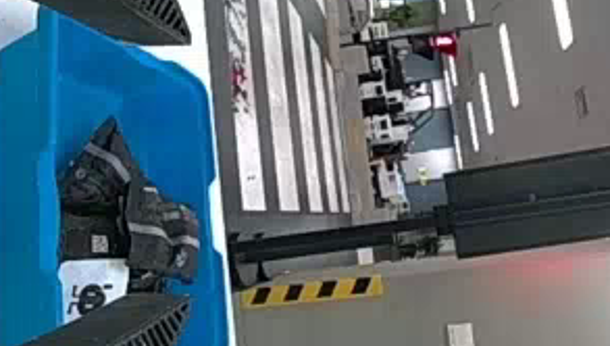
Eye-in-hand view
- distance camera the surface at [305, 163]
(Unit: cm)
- 450.0 cm
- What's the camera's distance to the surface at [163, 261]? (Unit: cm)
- 42.2 cm
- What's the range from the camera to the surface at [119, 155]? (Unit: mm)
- 434 mm
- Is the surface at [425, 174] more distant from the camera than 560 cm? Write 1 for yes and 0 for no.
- 1
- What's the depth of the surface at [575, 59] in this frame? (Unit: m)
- 4.040 m
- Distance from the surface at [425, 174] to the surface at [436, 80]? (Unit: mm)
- 1736 mm
